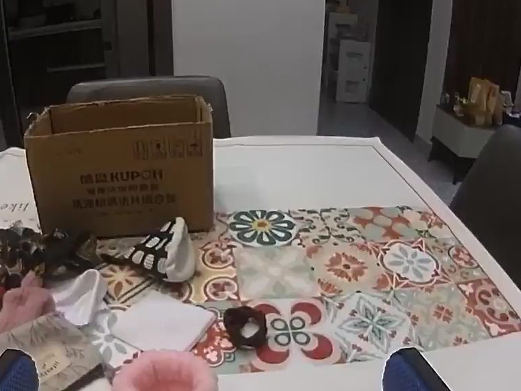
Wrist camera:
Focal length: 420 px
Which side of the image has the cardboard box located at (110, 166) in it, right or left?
Left

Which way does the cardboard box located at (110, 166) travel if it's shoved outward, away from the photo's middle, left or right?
Left

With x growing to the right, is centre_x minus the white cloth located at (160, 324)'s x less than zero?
No

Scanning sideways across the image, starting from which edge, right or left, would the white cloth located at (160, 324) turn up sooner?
Left

